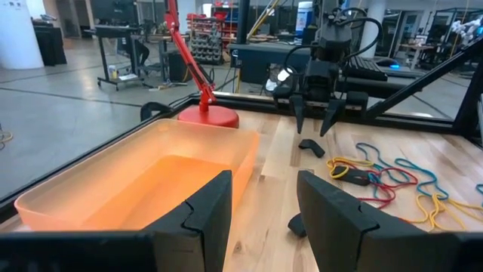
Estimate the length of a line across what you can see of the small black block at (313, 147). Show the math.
Physical size ≈ 5.3 cm
Opposite edges: (301, 141), (324, 153)
Size in pixels = √((324 - 301)² + (153 - 141)²) = 26 px
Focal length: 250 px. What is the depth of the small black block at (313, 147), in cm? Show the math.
Distance from the camera = focal length · physical size / size in pixels = 250 · 5.3 / 26 = 51.0 cm
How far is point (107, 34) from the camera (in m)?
3.54
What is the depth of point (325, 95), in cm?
48.8
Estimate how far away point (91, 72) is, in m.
4.88
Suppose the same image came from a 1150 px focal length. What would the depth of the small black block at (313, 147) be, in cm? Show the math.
Distance from the camera = focal length · physical size / size in pixels = 1150 · 5.3 / 26 = 234.4 cm
